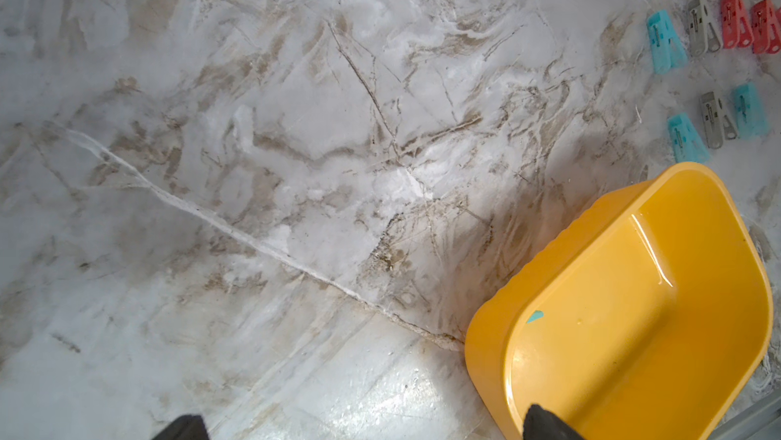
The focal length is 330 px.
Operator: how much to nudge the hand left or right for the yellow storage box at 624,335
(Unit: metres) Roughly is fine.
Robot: right by 0.24
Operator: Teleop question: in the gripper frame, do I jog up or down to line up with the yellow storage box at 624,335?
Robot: down
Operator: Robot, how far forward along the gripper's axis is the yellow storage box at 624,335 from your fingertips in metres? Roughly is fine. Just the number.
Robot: 0.17
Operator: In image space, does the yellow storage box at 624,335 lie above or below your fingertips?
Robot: above
